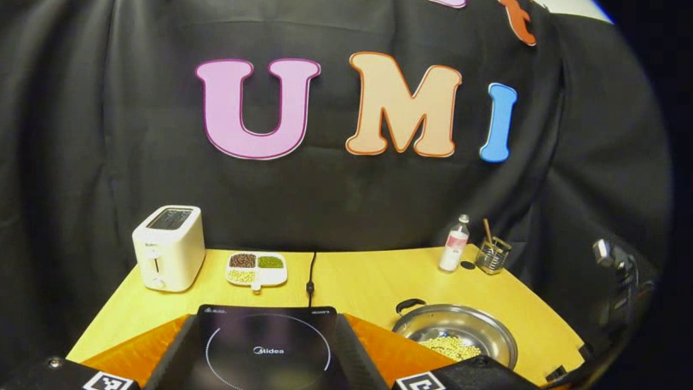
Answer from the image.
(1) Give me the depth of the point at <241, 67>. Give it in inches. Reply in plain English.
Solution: That's 22 in.
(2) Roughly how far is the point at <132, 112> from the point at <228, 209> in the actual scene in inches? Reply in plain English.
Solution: It's about 15 in.
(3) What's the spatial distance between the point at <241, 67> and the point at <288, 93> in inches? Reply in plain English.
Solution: Roughly 5 in in a straight line.
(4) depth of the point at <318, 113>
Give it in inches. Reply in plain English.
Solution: 25 in.
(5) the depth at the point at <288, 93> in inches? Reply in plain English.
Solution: About 24 in.
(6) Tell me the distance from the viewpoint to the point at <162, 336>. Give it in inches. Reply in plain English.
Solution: 4 in or so.
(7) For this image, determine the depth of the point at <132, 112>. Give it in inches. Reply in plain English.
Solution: I'd say 20 in.
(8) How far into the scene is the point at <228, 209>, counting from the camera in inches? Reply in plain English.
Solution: Somewhere near 25 in.
